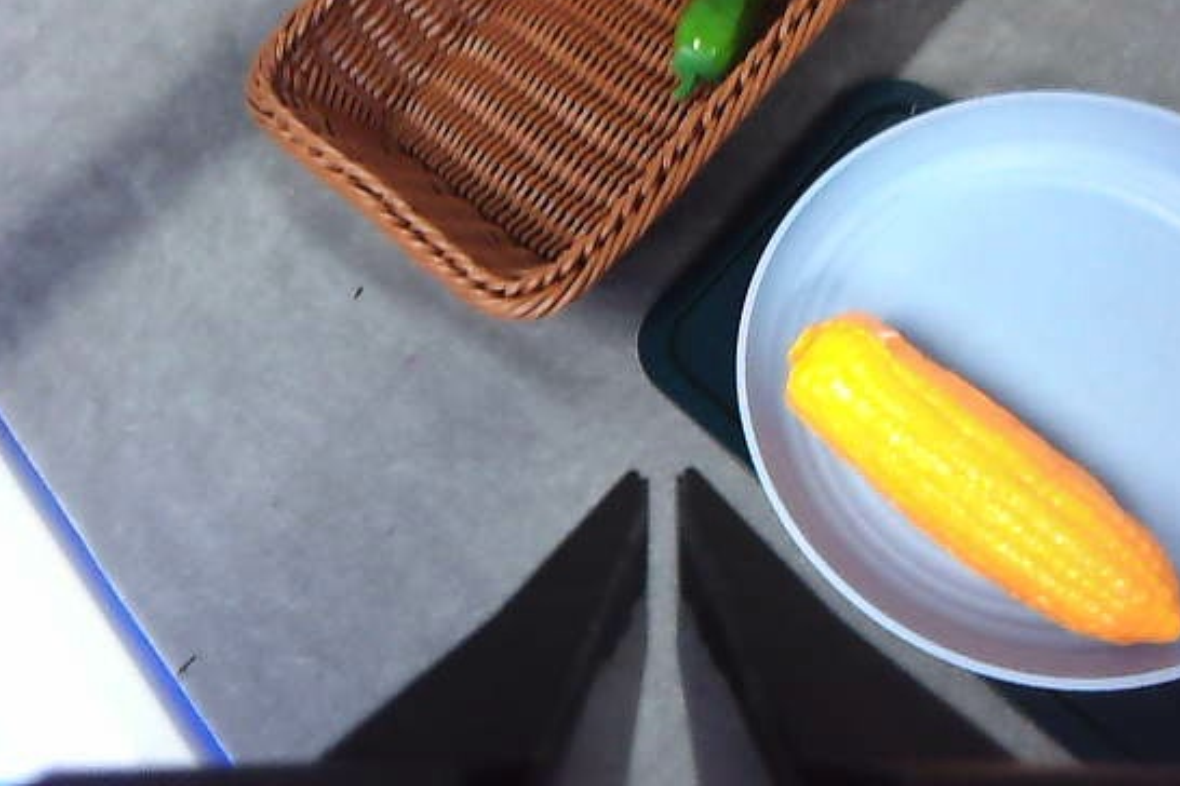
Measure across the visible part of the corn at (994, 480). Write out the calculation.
Physical size ≈ 4.4 cm
Edge pixels: (945, 545), (1031, 432)
Size in pixels = √((1031 − 945)² + (545 − 432)²) = 142 px
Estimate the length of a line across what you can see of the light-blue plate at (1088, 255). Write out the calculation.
Physical size ≈ 19.7 cm
Edge pixels: (1034, 93), (1034, 683)
Size in pixels = 683 − 93 = 590 px
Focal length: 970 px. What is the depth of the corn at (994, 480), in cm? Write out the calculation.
Distance from the camera = focal length × physical size / size in pixels = 970 × 4.4 / 142 = 30.1 cm
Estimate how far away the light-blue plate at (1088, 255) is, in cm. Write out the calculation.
Distance from the camera = focal length × physical size / size in pixels = 970 × 19.7 / 590 = 32.4 cm
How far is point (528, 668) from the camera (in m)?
0.076
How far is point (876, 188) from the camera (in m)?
0.364
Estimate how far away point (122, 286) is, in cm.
46.3
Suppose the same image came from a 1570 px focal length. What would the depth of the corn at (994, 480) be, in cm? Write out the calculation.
Distance from the camera = focal length × physical size / size in pixels = 1570 × 4.4 / 142 = 48.6 cm
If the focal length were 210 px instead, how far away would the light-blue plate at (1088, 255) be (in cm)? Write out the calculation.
Distance from the camera = focal length × physical size / size in pixels = 210 × 19.7 / 590 = 7.0 cm
